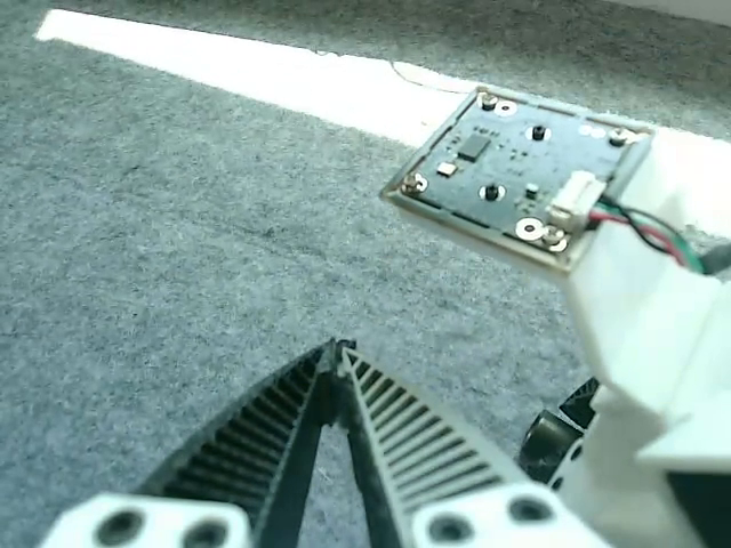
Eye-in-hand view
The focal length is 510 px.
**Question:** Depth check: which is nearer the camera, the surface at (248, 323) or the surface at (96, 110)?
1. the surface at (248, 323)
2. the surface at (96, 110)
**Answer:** 1

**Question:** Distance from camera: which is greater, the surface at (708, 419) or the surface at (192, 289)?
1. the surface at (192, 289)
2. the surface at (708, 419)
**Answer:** 1

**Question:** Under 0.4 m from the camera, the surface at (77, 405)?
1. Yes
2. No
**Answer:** 1

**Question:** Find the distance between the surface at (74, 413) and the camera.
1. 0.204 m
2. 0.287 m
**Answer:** 1

